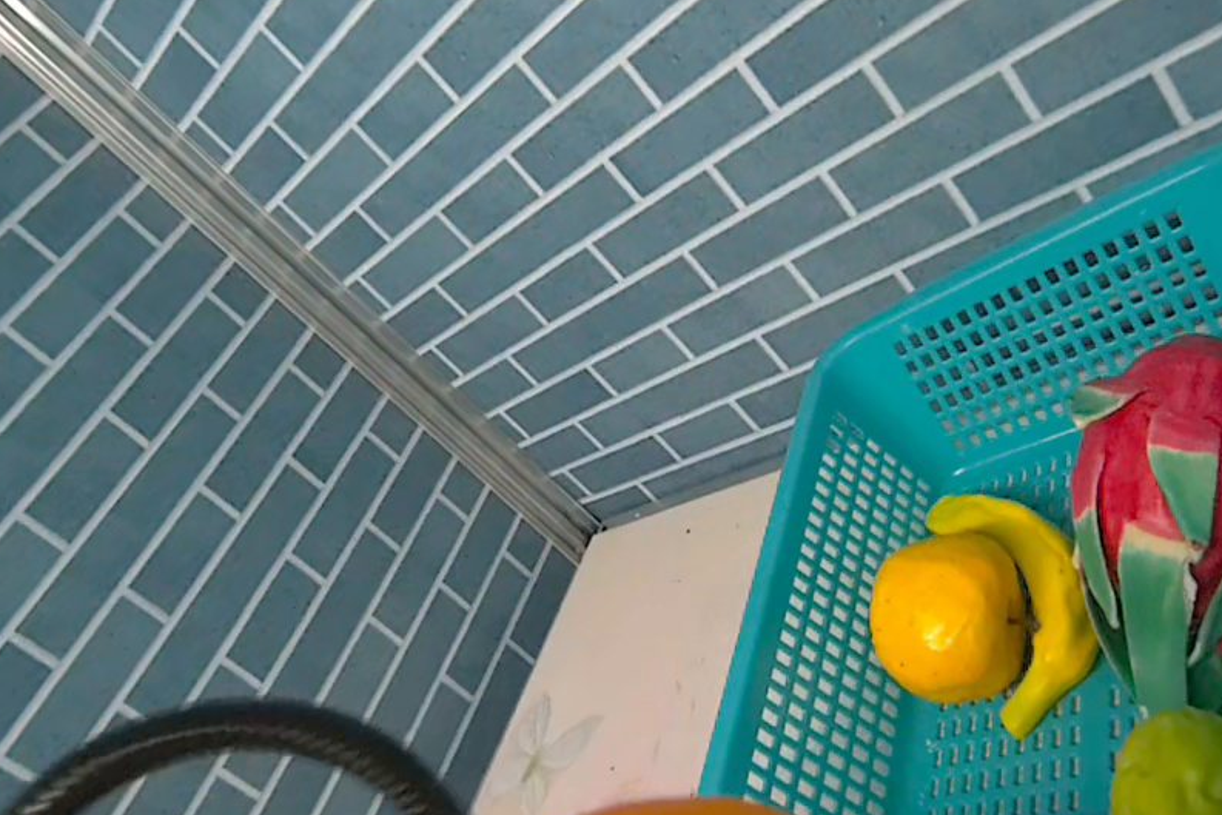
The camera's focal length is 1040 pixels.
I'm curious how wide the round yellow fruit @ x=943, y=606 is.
7.1 centimetres
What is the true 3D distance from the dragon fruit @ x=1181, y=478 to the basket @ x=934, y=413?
22.5 centimetres
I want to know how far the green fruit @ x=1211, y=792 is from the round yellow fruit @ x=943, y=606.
15.1 centimetres
